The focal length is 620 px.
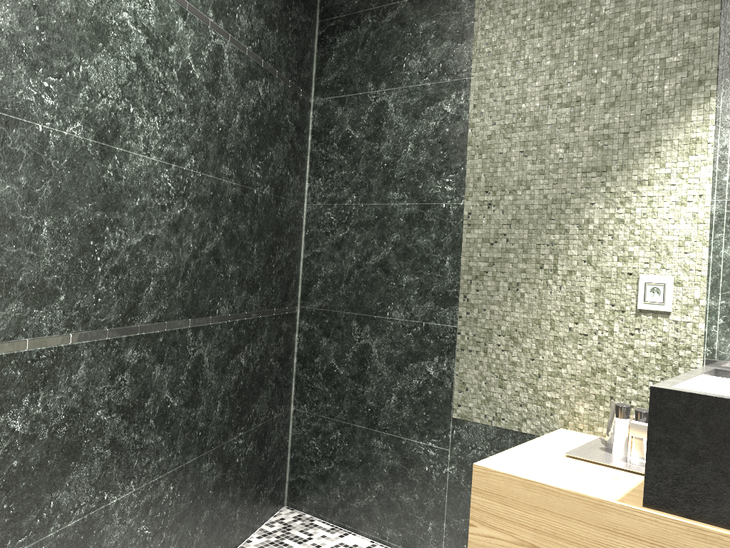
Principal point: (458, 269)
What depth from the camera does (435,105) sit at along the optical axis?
9.46ft

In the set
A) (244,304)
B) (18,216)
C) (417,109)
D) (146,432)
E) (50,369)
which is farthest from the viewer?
(417,109)

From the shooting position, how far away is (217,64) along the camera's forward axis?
2.40 meters

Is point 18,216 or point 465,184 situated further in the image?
point 465,184

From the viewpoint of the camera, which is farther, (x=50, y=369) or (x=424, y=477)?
(x=424, y=477)

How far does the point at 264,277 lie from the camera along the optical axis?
9.61ft

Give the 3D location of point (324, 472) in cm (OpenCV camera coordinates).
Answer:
(-69, 104, 320)

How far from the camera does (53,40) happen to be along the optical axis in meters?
1.62

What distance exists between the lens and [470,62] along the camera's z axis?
2.78 metres

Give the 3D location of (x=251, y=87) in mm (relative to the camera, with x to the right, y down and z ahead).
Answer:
(-891, -783, 2682)

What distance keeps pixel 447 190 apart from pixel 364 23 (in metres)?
1.04

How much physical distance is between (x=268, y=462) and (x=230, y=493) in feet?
1.24

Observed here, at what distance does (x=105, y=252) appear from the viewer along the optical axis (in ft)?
6.09

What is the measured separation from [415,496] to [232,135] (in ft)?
5.83

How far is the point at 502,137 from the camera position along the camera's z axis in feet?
8.77

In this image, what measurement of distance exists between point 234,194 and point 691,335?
1.88 meters

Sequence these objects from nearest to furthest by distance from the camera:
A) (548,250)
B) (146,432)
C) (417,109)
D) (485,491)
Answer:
(485,491)
(146,432)
(548,250)
(417,109)

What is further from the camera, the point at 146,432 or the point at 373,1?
the point at 373,1

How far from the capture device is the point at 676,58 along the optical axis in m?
2.27

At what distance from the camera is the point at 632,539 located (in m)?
1.65

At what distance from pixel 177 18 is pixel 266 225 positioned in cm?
102

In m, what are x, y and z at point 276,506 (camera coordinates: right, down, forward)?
(-0.95, 1.23, 3.24)

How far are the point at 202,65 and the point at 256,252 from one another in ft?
2.84
